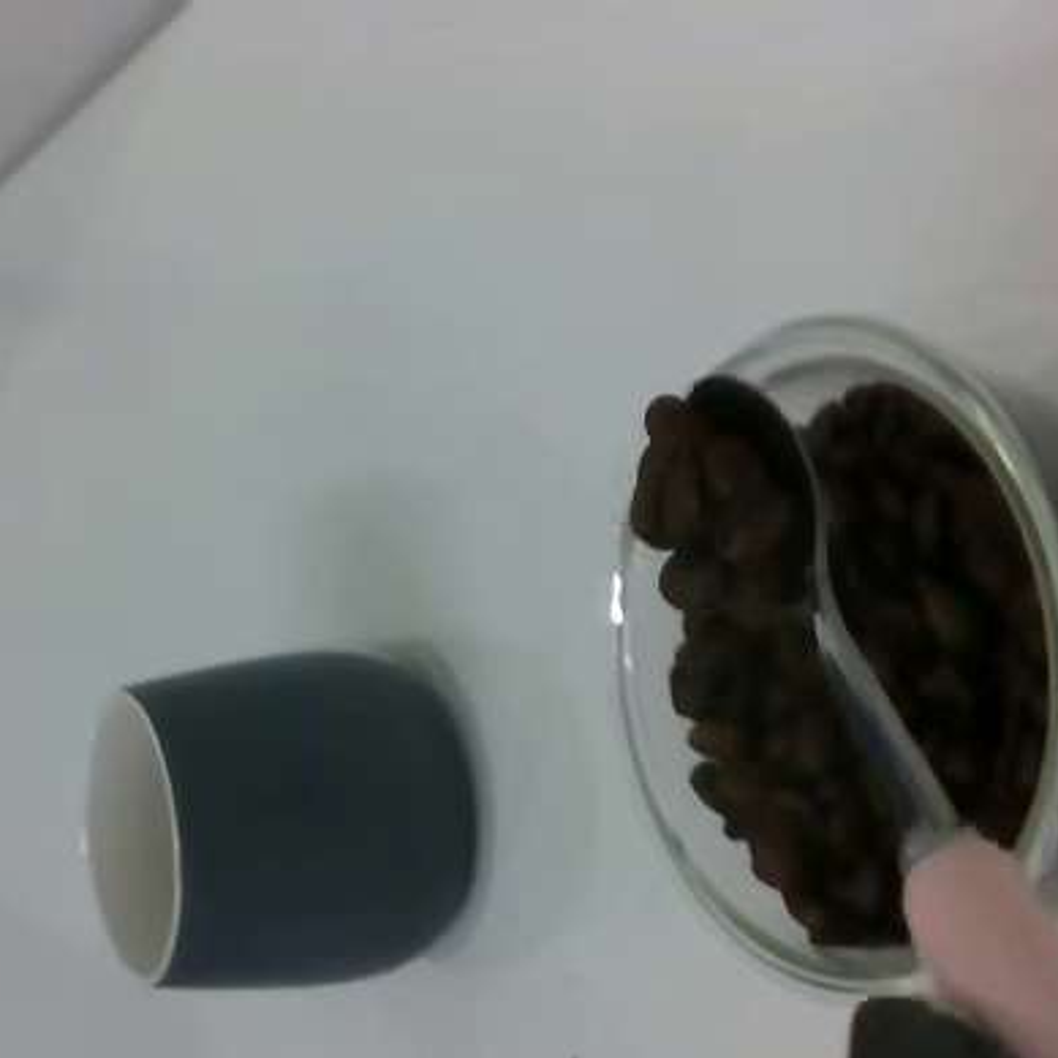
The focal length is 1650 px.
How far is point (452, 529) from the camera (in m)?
0.465
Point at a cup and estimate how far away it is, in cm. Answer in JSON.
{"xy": [284, 822], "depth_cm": 42.1}
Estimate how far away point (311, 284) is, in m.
0.535
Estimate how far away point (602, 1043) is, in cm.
41.5
